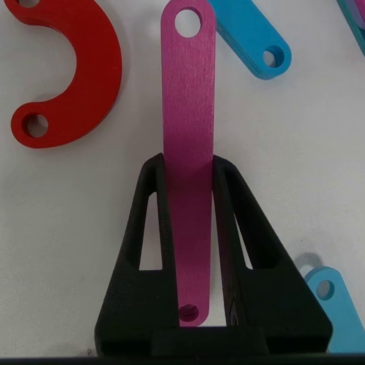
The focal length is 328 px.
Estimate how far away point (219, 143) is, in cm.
14.9
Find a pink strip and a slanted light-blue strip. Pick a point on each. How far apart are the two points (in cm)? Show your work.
Pink strip: pixel (188, 117), depth ~ 11.2 cm
Slanted light-blue strip: pixel (252, 38), depth ~ 14.4 cm
Offset across the image ~ 5.1 cm
Depth offset = 14.4 - 11.2 = 3.2 cm
Total distance = sqrt(offset across the image**2 + depth offset**2) = sqrt(5.1**2 + 3.2**2) = 6.0 cm
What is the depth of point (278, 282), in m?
0.08
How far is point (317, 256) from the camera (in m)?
0.16
